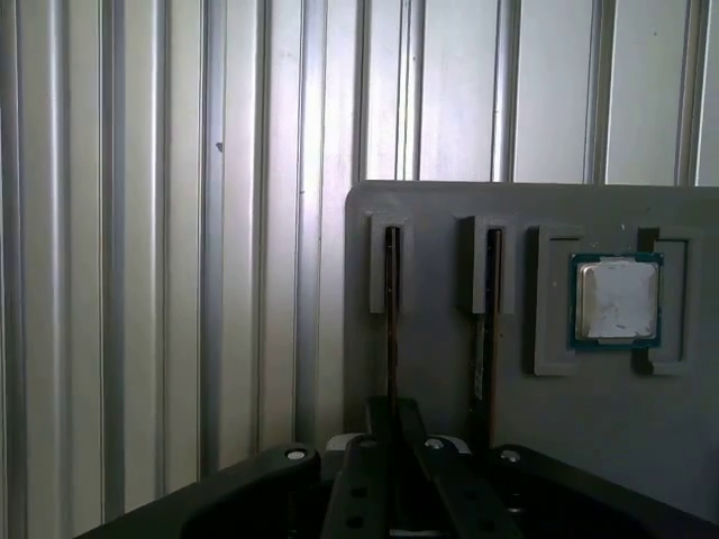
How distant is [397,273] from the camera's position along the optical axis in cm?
16.1

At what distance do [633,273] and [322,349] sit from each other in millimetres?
124

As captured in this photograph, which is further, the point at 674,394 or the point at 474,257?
the point at 674,394

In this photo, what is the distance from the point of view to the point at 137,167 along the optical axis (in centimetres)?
17.7

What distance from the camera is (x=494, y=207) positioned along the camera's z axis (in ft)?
0.567

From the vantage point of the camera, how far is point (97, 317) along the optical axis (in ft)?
0.592

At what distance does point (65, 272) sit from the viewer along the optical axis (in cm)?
17.9

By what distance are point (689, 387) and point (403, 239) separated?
5.39 inches

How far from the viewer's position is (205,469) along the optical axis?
7.32 inches

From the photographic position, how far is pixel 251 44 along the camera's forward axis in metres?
0.176

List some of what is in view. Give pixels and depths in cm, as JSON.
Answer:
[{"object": "ribbed aluminium table", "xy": [167, 280], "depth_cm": 18.1}, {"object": "grey holder tray", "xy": [573, 422], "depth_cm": 18.1}, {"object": "square silver processor", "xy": [615, 299], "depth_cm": 16.7}]

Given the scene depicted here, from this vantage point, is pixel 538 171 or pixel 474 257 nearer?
pixel 474 257

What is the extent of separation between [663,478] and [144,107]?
0.862ft

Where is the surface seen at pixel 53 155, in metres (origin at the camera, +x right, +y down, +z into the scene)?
(-0.123, -0.048, 0.176)

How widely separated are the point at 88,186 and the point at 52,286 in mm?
43

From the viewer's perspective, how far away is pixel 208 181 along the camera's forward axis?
179mm

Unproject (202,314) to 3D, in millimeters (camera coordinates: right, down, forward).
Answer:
(-65, 16, 182)
